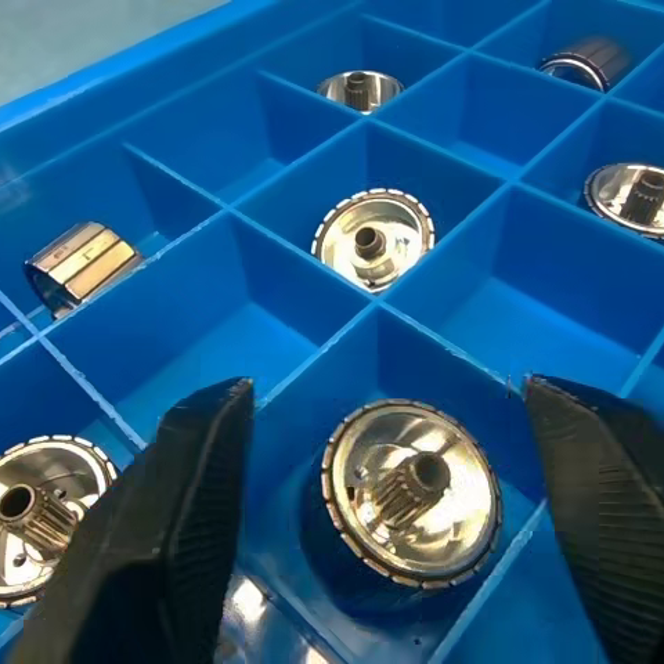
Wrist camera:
I'd like to know the width of the shiny roller.
A: 0.04 meters
B: 0.03 meters
C: 0.02 meters
D: 0.01 meters

A

